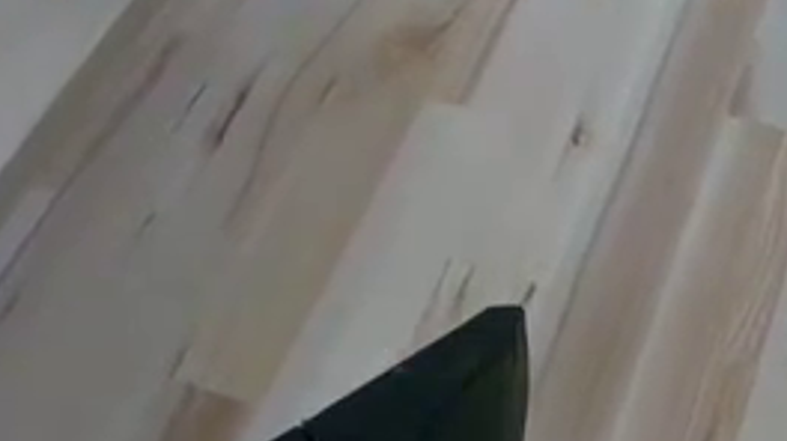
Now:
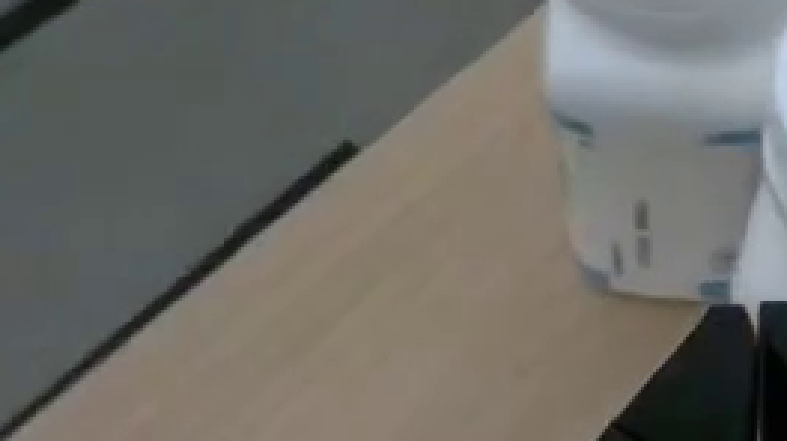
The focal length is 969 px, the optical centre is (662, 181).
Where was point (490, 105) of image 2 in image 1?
out of view
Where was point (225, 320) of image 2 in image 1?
out of view
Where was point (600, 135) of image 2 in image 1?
out of view
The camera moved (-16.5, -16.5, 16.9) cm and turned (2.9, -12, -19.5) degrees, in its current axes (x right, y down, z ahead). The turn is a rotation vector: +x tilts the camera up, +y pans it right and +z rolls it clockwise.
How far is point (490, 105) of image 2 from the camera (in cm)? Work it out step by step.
Same point in image 1: out of view, so can't triangulate
Depth: about 20.7 cm
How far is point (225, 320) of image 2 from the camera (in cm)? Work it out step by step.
Same point in image 1: out of view, so can't triangulate
Depth: about 18.0 cm
